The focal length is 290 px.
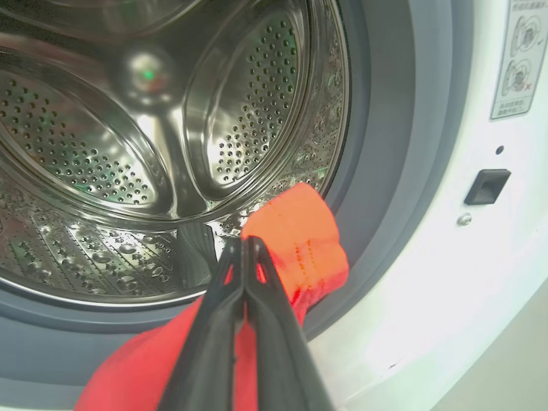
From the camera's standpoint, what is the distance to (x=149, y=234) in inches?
19.15

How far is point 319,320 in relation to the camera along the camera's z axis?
0.20 meters

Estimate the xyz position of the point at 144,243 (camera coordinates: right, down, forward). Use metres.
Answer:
(-0.216, 0.063, 0.468)

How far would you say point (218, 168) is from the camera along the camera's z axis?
1.592 ft

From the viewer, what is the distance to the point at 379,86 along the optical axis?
0.448ft

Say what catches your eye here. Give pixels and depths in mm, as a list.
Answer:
- steel drum [102,169]: 440 mm

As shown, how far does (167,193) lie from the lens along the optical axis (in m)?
0.49

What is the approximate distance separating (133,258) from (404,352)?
0.38 metres

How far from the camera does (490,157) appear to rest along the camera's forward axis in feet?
0.54

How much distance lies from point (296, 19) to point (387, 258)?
351 millimetres

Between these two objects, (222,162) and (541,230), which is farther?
(222,162)

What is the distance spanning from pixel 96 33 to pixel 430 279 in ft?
1.49

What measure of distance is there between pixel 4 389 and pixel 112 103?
0.36 meters

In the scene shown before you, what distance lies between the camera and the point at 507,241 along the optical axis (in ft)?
0.64

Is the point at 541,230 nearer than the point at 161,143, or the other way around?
the point at 541,230

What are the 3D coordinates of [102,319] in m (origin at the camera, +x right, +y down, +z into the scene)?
(-0.149, 0.100, 0.240)

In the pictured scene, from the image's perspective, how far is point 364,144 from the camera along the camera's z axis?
0.529ft

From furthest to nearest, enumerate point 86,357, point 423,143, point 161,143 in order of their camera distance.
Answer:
point 161,143 → point 86,357 → point 423,143
